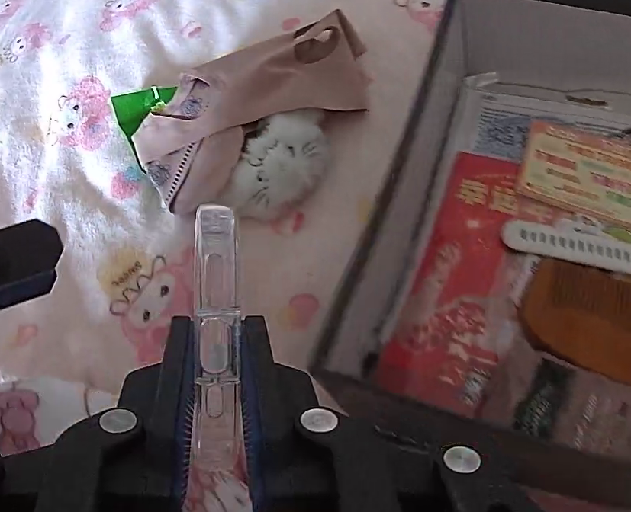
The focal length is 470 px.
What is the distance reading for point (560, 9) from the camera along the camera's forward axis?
0.721ft

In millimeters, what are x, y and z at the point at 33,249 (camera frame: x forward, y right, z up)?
(135, -92, 1)

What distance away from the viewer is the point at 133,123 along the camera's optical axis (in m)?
0.35

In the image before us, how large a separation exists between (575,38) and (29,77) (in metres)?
0.51

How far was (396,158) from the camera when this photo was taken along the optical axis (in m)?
0.18

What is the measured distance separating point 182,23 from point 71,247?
0.806 feet

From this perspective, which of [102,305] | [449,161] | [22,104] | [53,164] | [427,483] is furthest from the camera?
[22,104]

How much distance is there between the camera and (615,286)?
18.6 cm

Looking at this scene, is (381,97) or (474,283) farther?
(381,97)

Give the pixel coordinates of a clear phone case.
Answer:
[216, 296]

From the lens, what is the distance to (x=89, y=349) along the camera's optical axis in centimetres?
27.4

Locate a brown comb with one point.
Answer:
(626, 334)

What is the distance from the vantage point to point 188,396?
0.09 meters

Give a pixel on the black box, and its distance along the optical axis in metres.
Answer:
(395, 177), 0.180 metres

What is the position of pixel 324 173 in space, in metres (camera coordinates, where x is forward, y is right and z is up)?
(0.303, 0.007, 0.053)

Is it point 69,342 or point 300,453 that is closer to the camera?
point 300,453

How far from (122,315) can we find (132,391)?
0.708ft

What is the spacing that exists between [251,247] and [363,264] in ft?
0.45

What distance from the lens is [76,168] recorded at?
35.3 centimetres

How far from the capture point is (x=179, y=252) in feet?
0.99
